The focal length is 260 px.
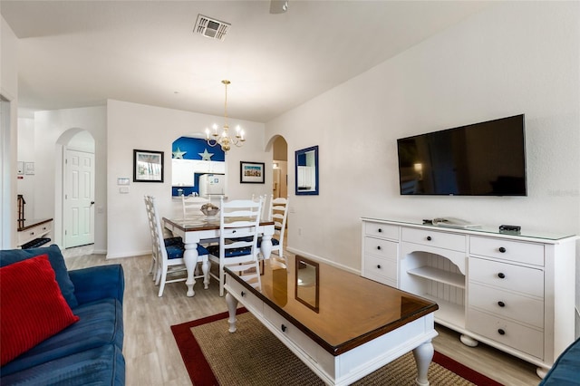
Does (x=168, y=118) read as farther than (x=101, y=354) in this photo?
Yes

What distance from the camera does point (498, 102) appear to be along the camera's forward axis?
7.30 ft

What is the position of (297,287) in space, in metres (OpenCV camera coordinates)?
(0.05, 0.64, 1.77)

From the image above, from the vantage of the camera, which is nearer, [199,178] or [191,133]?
[191,133]

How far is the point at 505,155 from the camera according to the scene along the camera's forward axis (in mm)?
2053

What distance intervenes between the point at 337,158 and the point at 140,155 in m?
3.50

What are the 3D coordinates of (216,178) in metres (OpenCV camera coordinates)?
(-1.90, -0.38, 6.73)

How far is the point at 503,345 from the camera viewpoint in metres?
1.78

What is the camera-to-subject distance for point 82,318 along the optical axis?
1463mm

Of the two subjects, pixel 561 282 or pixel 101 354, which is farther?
pixel 561 282

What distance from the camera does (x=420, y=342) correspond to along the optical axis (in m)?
1.39

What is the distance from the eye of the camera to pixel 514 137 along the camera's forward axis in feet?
6.54

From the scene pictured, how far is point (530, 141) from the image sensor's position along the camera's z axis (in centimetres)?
204

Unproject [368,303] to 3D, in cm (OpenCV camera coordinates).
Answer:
(45, 64, 152)

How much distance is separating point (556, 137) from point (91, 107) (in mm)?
6562

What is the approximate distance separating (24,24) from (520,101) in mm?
4436

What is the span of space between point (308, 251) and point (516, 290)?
316 centimetres

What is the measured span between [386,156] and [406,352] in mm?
2348

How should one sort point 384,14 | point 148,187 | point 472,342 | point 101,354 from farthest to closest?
point 148,187 → point 384,14 → point 472,342 → point 101,354

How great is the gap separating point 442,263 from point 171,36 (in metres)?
3.53

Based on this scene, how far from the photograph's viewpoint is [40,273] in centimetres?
135

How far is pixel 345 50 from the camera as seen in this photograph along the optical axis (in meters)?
2.96

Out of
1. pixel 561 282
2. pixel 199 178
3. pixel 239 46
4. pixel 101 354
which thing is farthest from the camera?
pixel 199 178
